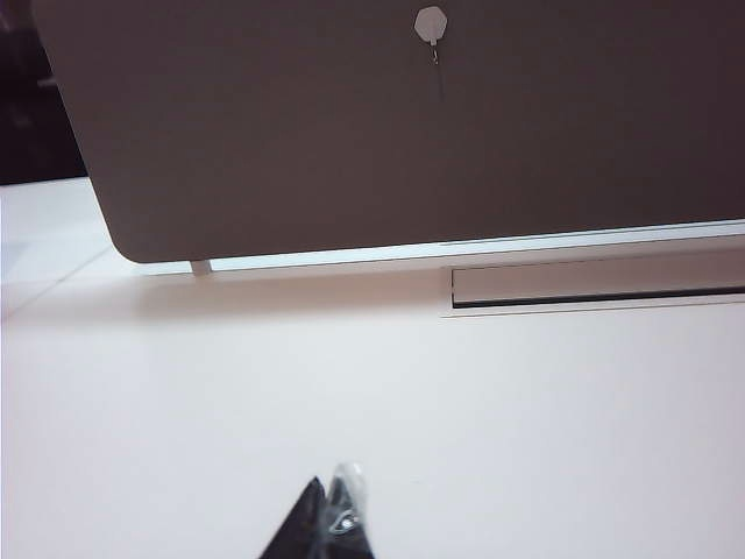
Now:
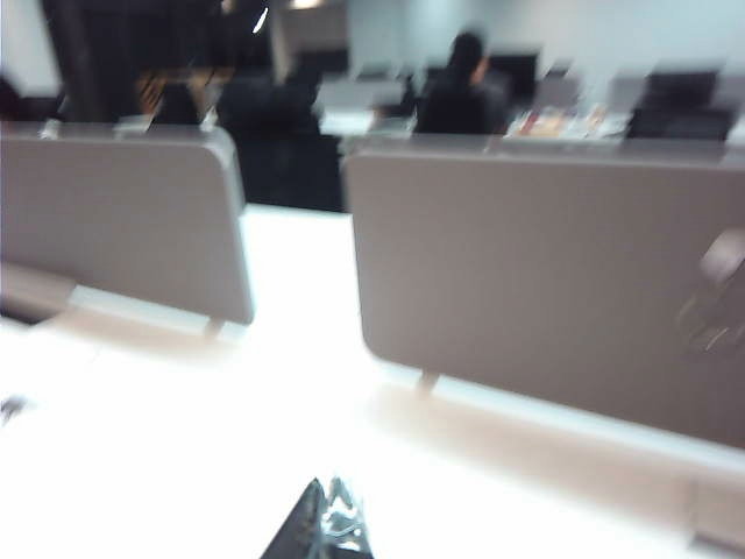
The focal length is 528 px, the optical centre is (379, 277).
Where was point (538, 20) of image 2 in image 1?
out of view
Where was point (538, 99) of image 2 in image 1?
hidden
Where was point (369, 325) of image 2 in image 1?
[116, 227]
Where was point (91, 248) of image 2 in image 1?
out of view
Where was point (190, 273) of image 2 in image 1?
out of view
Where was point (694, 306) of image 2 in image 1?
[412, 104]
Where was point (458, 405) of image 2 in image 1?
[234, 285]
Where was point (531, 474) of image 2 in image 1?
[310, 308]
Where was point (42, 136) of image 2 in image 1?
out of view
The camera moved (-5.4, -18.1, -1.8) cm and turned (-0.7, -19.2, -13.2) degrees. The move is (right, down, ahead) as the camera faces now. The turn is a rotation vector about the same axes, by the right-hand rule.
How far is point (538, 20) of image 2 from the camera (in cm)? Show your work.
Same point in image 1: out of view, so can't triangulate
Depth ~ 381.2 cm
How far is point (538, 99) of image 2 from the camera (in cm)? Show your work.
Same point in image 1: hidden, so can't triangulate
Depth ~ 385.8 cm
